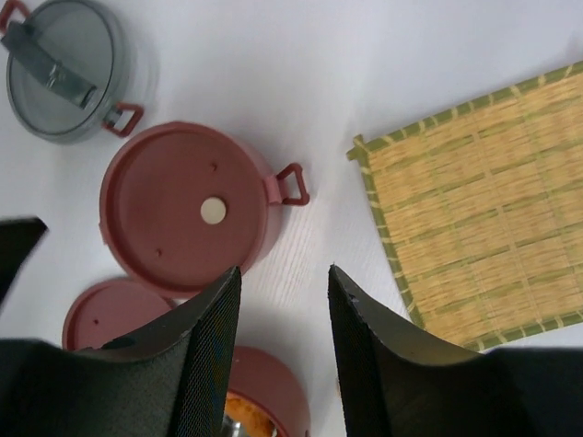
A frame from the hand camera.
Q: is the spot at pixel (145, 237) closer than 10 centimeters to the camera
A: No
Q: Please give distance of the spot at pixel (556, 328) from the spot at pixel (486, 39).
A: I'd say 26.2 centimeters.
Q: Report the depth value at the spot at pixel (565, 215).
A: Estimated at 30.9 centimeters.
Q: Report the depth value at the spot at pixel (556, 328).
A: 31.4 centimeters, roughly.
